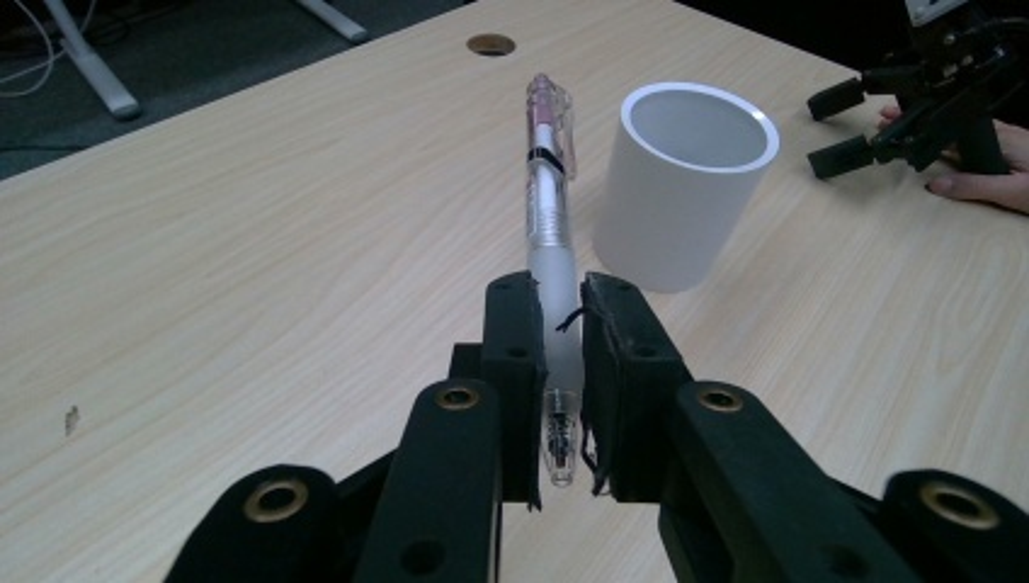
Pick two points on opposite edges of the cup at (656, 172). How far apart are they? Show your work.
Actual size: about 8.0 cm
Opposite edges: (613, 147), (736, 220)
Size in the image = sqrt((736 - 613)^2 + (220 - 147)^2) = 143 px
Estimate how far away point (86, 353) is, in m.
0.281
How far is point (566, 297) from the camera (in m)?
0.122
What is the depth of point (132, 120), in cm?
138.6
